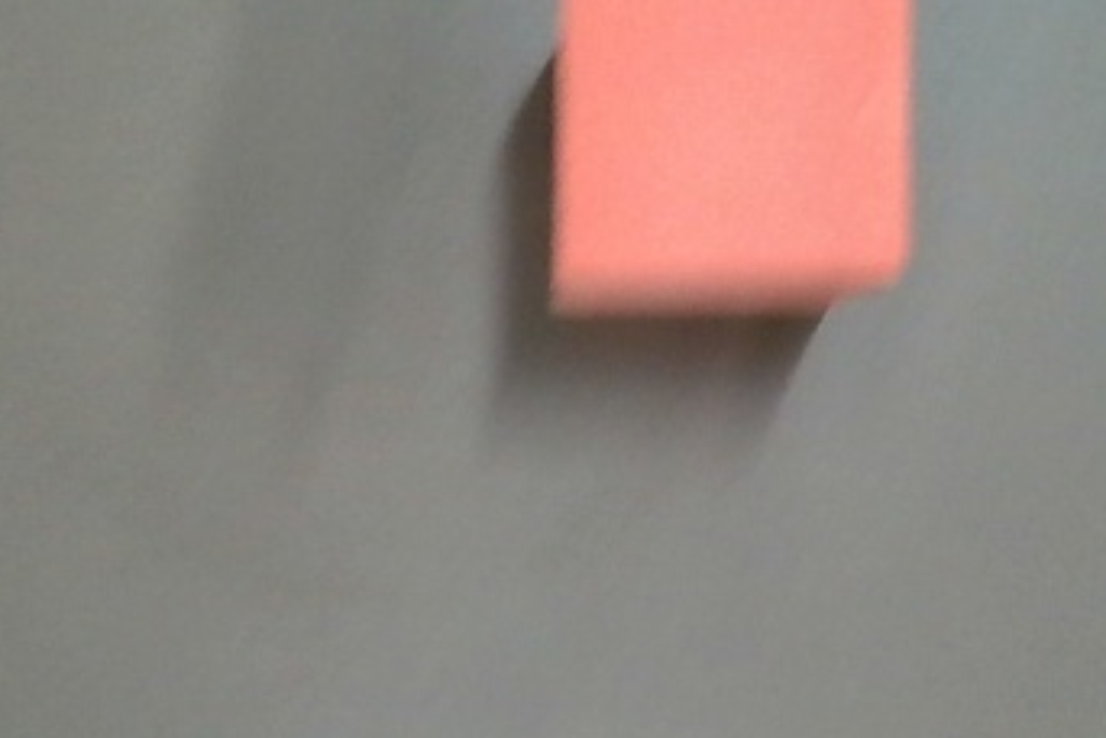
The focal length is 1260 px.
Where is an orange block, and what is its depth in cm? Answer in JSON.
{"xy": [735, 69], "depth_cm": 22.0}
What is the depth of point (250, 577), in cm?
28.6
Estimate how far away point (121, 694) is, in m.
0.288
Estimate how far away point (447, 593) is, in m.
0.286
